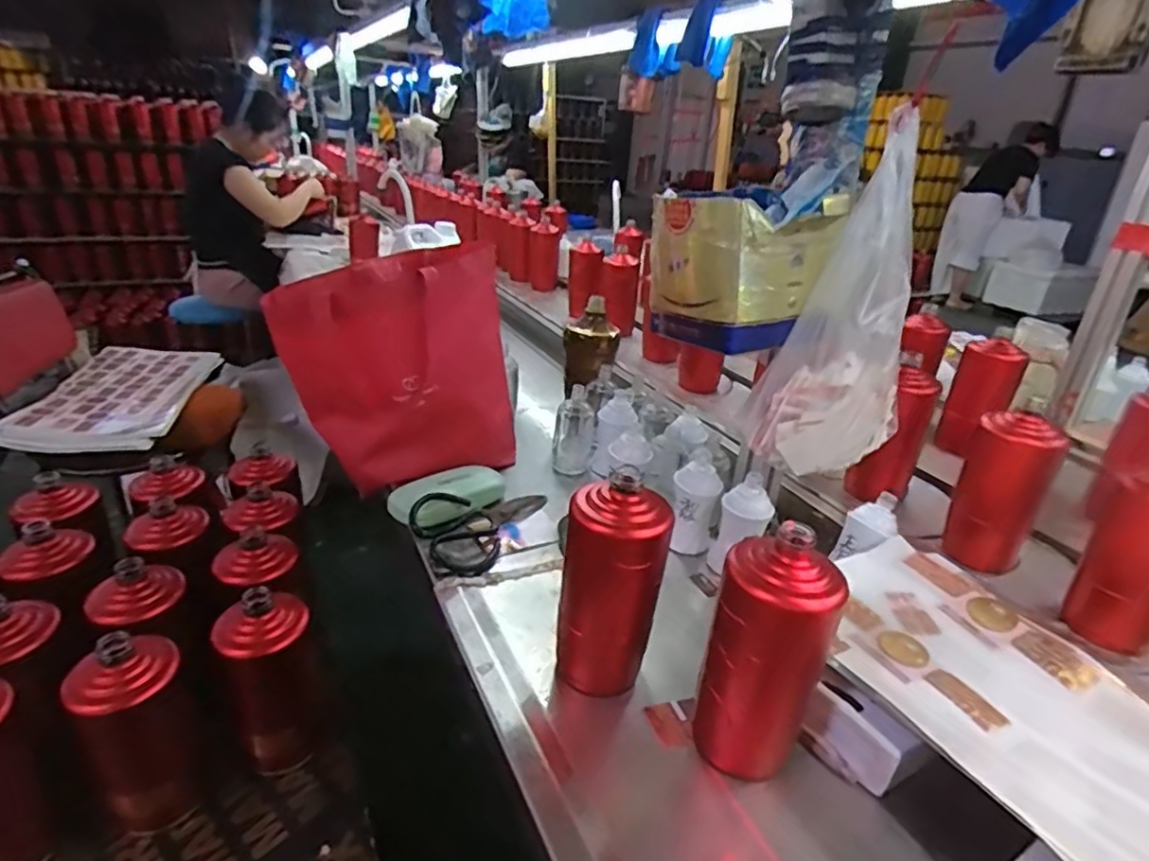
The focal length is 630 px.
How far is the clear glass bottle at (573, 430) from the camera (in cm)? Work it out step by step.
Edges: (581, 385), (567, 476)
True size ~ 13.0 cm
Size in pixels = sqrt((581 - 567)**2 + (476 - 385)**2) = 92 px
Depth = focal length * true size / size in pixels = 630 * 13.0 / 92 = 89.0 cm
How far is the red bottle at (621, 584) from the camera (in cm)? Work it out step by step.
Edges: (627, 470), (589, 696)
True size ~ 19.4 cm
Size in pixels = sqrt((627 - 589)**2 + (696 - 470)**2) = 229 px
Depth = focal length * true size / size in pixels = 630 * 19.4 / 229 = 53.4 cm
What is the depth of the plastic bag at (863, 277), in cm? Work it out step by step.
Edges: (919, 111), (748, 448)
True size ~ 36.8 cm
Size in pixels = sqrt((919 - 748)**2 + (448 - 111)**2) = 378 px
Depth = focal length * true size / size in pixels = 630 * 36.8 / 378 = 61.3 cm
